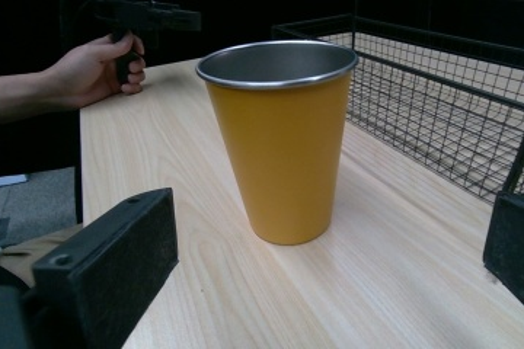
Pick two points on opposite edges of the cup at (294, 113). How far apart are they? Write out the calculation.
True size ~ 12.4 cm
Edge pixels: (268, 41), (331, 217)
Apparent size = sqrt((331 - 268)**2 + (217 - 41)**2) = 187 px
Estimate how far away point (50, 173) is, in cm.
152.1
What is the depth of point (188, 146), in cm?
32.8
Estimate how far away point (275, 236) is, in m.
0.20
